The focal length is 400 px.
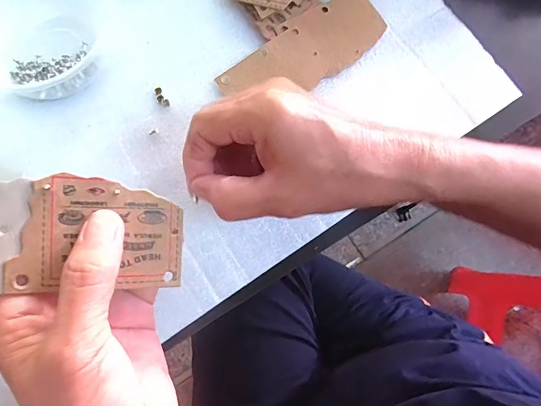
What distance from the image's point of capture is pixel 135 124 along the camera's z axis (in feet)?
0.945

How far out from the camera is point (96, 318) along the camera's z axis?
0.531 ft

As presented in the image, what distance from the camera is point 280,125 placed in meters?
0.198

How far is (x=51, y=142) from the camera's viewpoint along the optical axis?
27.9 cm

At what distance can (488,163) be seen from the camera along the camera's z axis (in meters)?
0.211

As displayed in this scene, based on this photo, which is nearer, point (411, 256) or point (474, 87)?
point (474, 87)

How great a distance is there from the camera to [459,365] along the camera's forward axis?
356mm

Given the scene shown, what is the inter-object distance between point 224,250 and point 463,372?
242 mm

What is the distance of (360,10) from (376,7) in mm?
14

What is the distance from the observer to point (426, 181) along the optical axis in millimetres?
209

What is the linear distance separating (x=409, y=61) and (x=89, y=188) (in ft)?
0.841

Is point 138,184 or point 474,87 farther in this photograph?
point 474,87

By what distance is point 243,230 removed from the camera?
27.5 cm

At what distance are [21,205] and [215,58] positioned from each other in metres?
0.184

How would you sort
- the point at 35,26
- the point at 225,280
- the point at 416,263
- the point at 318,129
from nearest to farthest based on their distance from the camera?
the point at 318,129 → the point at 225,280 → the point at 35,26 → the point at 416,263

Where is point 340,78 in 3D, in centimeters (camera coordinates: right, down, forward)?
(5.3, -9.5, 30.4)

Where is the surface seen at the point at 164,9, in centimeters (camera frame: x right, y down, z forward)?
(-8.4, -15.3, 31.0)

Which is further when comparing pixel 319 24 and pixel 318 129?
pixel 319 24

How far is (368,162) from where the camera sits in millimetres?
202

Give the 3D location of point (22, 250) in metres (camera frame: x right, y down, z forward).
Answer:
(-0.112, 0.022, 0.176)

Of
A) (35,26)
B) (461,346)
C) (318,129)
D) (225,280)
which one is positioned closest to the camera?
(318,129)

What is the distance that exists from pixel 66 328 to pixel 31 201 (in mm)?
62
